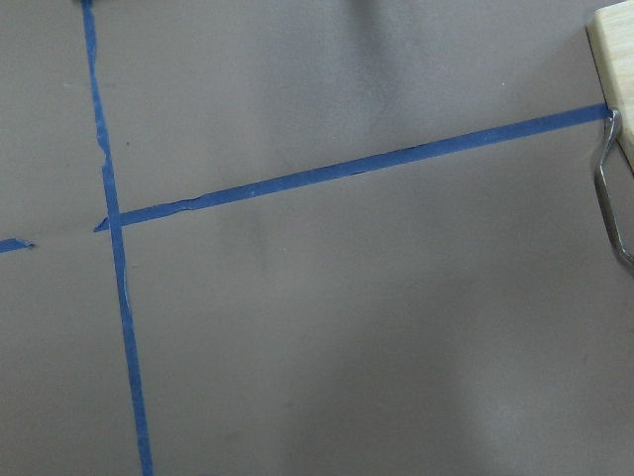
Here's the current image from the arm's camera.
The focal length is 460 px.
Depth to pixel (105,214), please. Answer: 35.7 cm
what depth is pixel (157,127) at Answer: 35.3 cm
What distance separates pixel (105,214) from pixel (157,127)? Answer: 7.9 cm
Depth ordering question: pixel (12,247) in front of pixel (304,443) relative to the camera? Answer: no
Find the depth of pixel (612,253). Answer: 28.6 cm
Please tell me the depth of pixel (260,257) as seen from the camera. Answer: 33.1 cm
